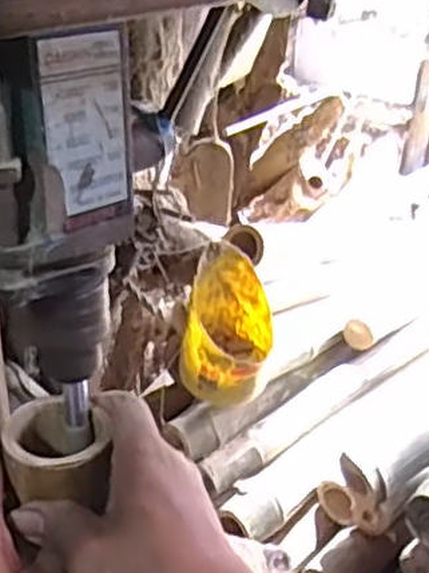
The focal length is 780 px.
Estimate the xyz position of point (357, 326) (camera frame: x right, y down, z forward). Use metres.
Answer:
(0.195, 0.054, 1.052)

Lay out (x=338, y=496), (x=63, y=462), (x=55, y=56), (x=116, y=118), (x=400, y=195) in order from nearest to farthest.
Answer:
(x=55, y=56)
(x=116, y=118)
(x=63, y=462)
(x=338, y=496)
(x=400, y=195)

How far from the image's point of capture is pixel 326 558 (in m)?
0.855

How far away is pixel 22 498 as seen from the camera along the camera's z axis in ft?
1.385

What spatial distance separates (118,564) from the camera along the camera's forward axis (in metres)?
0.375

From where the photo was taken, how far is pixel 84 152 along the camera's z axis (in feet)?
1.156

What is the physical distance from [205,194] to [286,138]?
0.583 meters

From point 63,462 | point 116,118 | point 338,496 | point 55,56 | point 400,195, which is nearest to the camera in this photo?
point 55,56

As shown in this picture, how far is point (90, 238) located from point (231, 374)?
0.423 m

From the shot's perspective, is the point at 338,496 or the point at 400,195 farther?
the point at 400,195

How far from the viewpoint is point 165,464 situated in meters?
0.405

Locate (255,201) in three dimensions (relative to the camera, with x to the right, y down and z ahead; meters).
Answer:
(0.084, -0.174, 1.573)

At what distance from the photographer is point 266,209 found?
5.010 feet

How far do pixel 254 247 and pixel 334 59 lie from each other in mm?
1325

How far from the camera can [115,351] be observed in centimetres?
99.1

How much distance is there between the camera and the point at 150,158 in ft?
1.447

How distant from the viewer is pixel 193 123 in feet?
2.717

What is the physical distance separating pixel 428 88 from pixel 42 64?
1993mm

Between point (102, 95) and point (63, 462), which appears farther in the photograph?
point (63, 462)

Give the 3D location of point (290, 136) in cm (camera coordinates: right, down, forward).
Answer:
(14.4, -28.3, 145.7)

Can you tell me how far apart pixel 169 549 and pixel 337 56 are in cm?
196.8

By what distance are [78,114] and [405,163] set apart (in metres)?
2.044

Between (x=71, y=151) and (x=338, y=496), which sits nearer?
(x=71, y=151)
